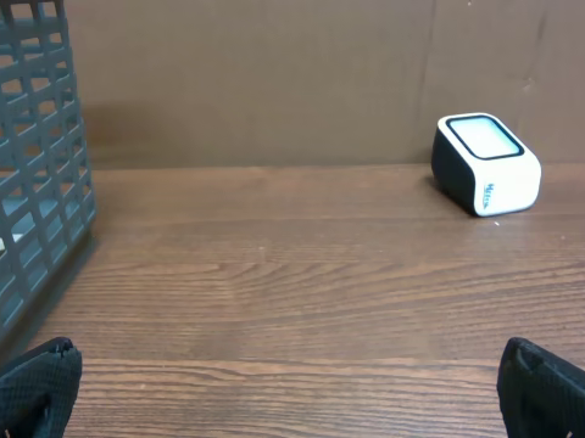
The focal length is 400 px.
(1) Distance from the end of the fingers to the scanner, please. In cm, please. No need to be exact.
Solution: Around 43 cm.
